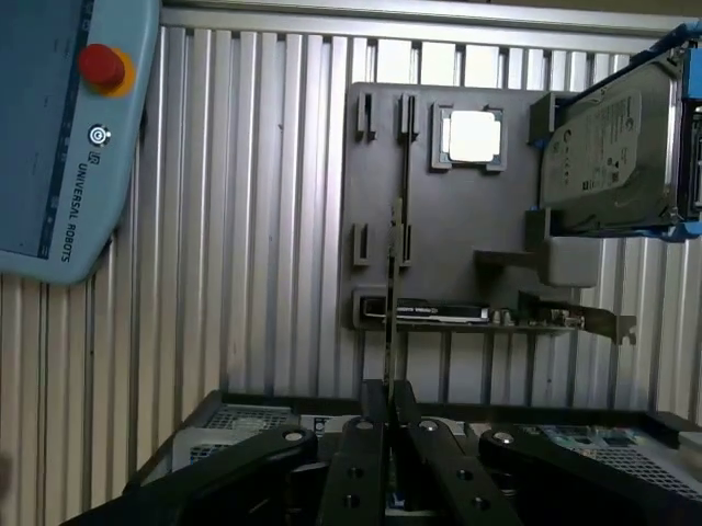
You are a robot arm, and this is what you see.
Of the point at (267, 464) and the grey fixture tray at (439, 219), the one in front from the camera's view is the point at (267, 464).
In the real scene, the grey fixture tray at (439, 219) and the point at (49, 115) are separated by 33 cm, point to point.
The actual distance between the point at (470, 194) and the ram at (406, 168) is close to 6 cm.
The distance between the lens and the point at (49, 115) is 34 cm.
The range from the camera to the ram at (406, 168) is 37 cm.
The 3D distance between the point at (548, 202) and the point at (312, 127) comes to 21 cm.
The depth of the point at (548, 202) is 36 cm.
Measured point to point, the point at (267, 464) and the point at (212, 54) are 38 cm apart.
